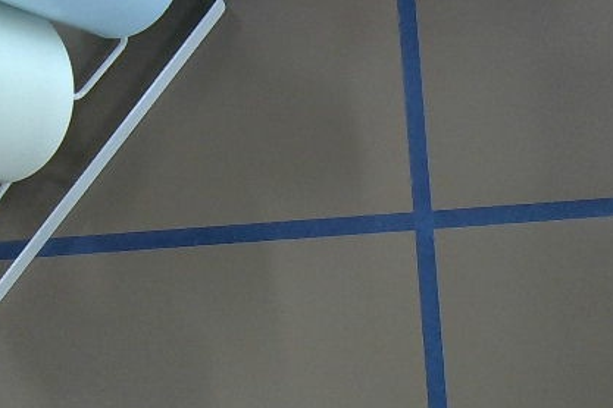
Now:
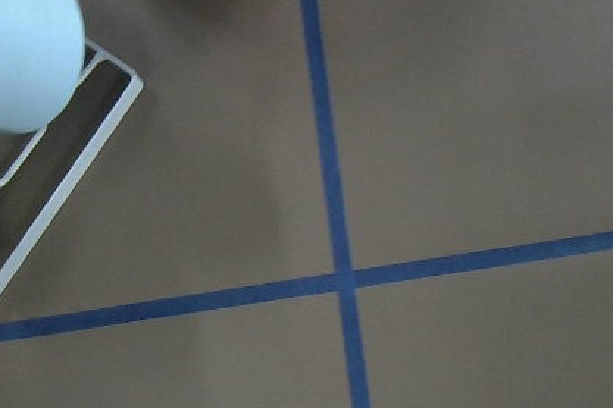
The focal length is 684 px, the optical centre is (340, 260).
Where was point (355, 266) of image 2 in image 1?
[434, 206]
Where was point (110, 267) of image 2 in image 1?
[185, 189]
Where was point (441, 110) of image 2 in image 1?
[534, 53]
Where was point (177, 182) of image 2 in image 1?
[257, 108]
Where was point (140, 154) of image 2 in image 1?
[222, 76]
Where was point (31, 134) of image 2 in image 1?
[114, 45]
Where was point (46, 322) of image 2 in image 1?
[117, 239]
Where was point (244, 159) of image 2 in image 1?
[327, 88]
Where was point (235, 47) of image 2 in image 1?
out of view
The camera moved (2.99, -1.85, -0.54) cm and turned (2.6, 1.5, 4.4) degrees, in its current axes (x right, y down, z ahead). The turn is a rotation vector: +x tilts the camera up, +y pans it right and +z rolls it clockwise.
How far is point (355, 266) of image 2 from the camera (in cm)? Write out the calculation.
Same point in image 1: (434, 206)
Lens distortion: small
Without the rotation = (434, 206) rotated by (-2.6, -1.5, -4.4) degrees = (412, 231)
Parallax in x = 412 − 355 = 57 px
Pixels from centre = 412 − 340 = 72 px
Depth = (focal length × move right − pixels from centre × move ahead) ÷ parallax = (684 × 2.99 − 72 × (-0.54)) ÷ 57 = (2045.16 − (-38.88)) ÷ 57 = 2084.04 ÷ 57 = 36.6 cm
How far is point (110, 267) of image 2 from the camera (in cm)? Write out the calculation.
Same point in image 1: (185, 189)
Lens distortion: small
Without the rotation = (185, 189) rotated by (-2.6, -1.5, -4.4) degrees = (163, 233)
Parallax in x = 163 − 110 = 53 px
Pixels from centre = 163 − 340 = -177 px
Depth = (focal length × move right − pixels from centre × move ahead) ÷ parallax = (684 × 2.99 − (-177) × (-0.54)) ÷ 53 = (2045.16 − 95.58) ÷ 53 = 1949.58 ÷ 53 = 36.8 cm
